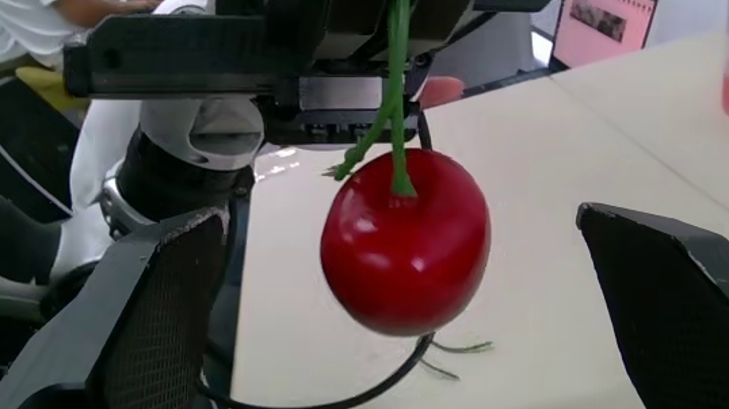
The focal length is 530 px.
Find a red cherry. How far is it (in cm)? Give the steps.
Location: (404, 260)
Edges: (321, 242), (489, 242)
Apparent span = 489 - 321 = 168 px
True span ≈ 3.0 cm
Depth = focal length * true span / apparent span = 530 * 3.0 / 168 = 9.5 cm
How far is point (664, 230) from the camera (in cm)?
7.7
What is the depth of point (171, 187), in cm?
26.5
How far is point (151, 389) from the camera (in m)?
0.066
